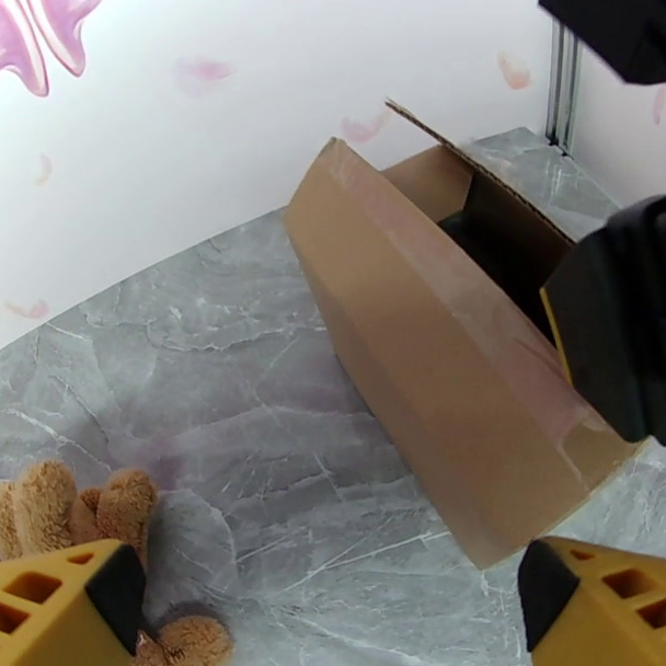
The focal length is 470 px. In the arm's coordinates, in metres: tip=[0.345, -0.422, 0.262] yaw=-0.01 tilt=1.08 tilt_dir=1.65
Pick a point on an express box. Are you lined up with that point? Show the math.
Express box: pixel (422, 330)
Going straight down, the gripper lands at: (391, 601)
Gap right in the picture: about 0.026 m
Gap up in the picture: about 0.108 m
Picture right, in the arm's axes = (cos(yaw), sin(yaw)) = (cos(-0.01), sin(-0.01)) = (1.000, -0.010)
Picture up, in the arm's axes = (-sin(yaw), cos(yaw)) = (0.010, 1.000)
Move = gap right * picture right + gap up * picture up = 0.026 * (1.000, -0.010) + 0.108 * (0.010, 1.000) = (0.027, 0.108) m
New position = tip + move = (0.345, -0.422) + (0.027, 0.108) = (0.372, -0.314) m
Distance to move = sqrt(0.027^2 + 0.108^2) = 0.111 m
Lined up (within 0.02 m)? 0.111 >= 0.02, so no
